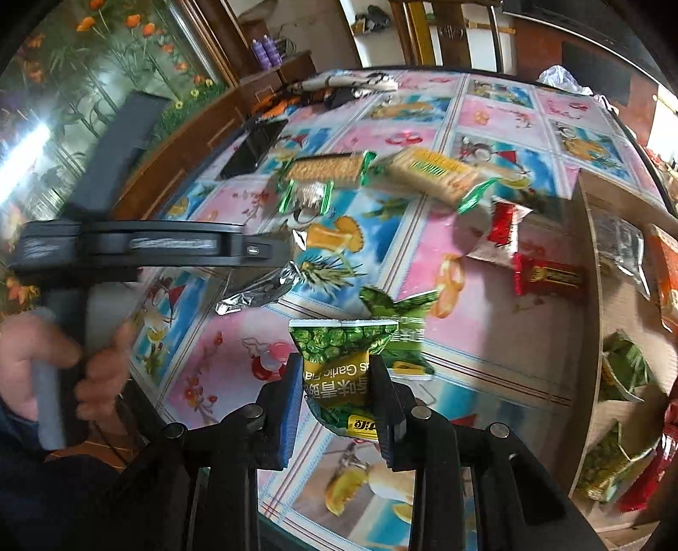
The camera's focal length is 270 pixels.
How far is the spot at pixel column 233, row 121 away from the spot at pixel column 271, row 82 (millimetres)? Number only.
322
What's the camera's distance to the spot at pixel column 233, row 121 (millimetres)? Number only.
1166
I need the depth offset of the spot at pixel column 271, row 82 relative to the spot at pixel column 275, row 326, please. (Unit: millimetres) Number only.
969
Guess how far the spot at pixel column 132, row 387 is from the lens. (Unit: millimetres) Number only.
209
which is nearer, the spot at pixel column 317, row 228 or the spot at pixel column 345, row 66
spot at pixel column 317, row 228
How much distance separates the camera from the spot at pixel column 460, row 370 (millimetres)? Number only.
148
